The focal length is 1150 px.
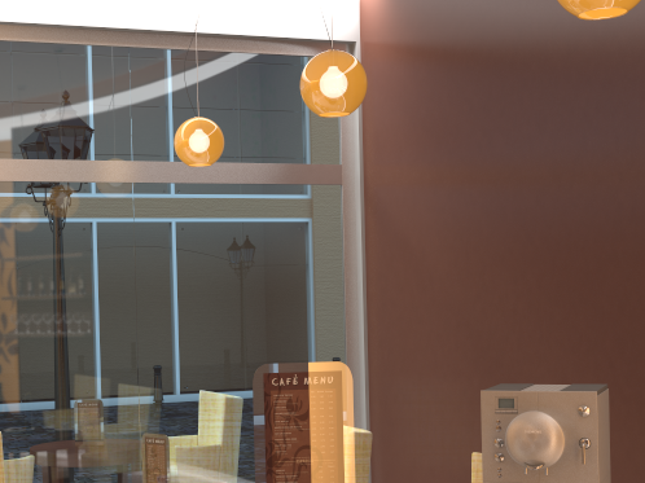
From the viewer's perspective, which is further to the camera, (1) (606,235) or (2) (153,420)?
(2) (153,420)

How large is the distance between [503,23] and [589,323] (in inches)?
72.4

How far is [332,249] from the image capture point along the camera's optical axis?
8211 millimetres

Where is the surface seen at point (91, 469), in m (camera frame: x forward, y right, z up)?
(7.36, -1.51, -1.49)

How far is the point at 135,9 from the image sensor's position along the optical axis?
760 cm

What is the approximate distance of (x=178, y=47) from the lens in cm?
779

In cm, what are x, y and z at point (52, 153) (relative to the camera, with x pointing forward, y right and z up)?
(738, -175, 58)

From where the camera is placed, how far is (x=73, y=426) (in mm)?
7324

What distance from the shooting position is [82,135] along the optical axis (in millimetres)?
7477

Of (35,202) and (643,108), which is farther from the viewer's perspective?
(35,202)

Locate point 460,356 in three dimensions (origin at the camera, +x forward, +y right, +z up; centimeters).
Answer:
(709, 83, -70)

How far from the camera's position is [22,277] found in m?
7.25

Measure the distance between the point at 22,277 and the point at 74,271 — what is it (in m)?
0.34

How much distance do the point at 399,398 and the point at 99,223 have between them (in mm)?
2326

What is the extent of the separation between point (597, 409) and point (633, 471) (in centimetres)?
296

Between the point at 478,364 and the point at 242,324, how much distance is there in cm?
177

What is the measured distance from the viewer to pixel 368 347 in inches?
322

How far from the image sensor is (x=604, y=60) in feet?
19.0

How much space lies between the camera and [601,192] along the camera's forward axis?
5.79 m

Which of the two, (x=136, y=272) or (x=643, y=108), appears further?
(x=136, y=272)

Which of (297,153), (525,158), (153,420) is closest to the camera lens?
(525,158)

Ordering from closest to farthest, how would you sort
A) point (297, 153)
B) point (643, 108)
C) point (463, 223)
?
point (643, 108), point (463, 223), point (297, 153)

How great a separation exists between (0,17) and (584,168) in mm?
3717
